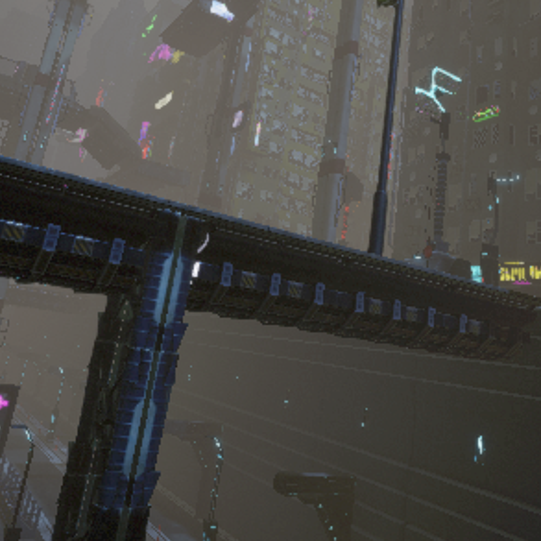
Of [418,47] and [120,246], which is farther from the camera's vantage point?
[418,47]

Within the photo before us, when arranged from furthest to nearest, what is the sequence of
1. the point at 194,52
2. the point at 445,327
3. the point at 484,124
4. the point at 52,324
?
the point at 52,324, the point at 194,52, the point at 484,124, the point at 445,327

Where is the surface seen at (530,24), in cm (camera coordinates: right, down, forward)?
(1677, -1580, 3518)

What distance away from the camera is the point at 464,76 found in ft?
130

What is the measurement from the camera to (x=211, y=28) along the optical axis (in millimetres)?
60196

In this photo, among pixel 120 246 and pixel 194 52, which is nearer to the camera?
pixel 120 246

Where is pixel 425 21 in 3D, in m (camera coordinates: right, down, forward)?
(11.70, -18.82, 41.51)

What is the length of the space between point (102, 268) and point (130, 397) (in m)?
2.72

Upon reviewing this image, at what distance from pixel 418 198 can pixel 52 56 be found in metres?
31.9

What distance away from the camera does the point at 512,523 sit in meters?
19.6

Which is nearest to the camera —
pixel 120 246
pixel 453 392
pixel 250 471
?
pixel 120 246

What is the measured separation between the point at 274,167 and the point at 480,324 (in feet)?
181

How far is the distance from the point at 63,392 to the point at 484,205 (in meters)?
51.7

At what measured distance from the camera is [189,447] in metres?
39.5

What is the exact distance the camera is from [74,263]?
1261cm

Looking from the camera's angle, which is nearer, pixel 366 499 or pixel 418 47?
pixel 366 499

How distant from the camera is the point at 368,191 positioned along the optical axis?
76738 mm

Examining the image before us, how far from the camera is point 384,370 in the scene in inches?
1005

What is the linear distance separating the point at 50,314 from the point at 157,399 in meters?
74.4

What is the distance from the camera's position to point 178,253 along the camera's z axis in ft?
44.3

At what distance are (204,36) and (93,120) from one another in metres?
15.2

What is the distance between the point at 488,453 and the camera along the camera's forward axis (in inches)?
821

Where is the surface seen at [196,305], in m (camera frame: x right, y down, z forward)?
(-1.73, 0.71, 14.52)
